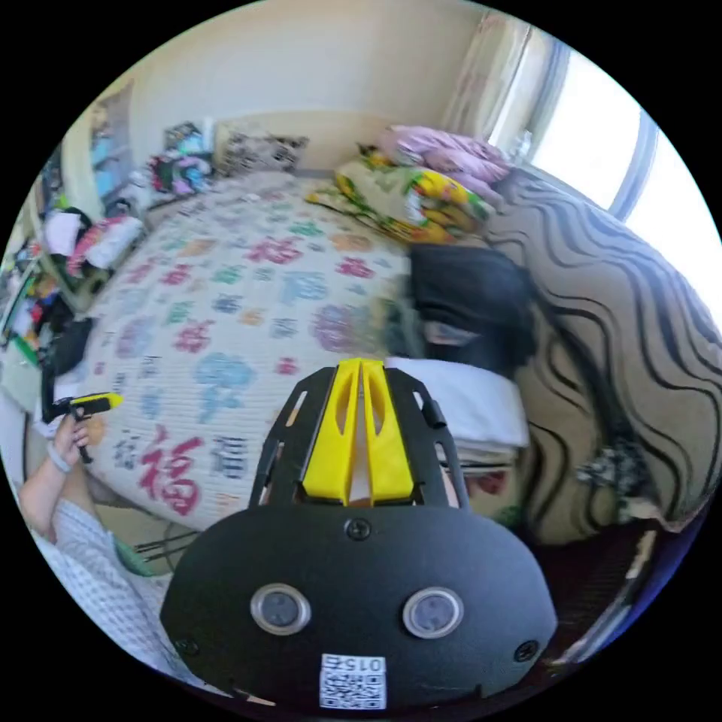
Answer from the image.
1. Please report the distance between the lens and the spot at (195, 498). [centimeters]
Approx. 23.5 cm
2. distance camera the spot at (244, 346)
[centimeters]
Approx. 39.1 cm
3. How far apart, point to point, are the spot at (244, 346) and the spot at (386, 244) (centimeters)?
Approx. 60.5 cm
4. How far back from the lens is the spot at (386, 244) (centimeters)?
Approx. 69.6 cm
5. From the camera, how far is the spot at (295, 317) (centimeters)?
Approx. 44.9 cm
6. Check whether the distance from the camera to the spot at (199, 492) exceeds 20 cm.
Yes
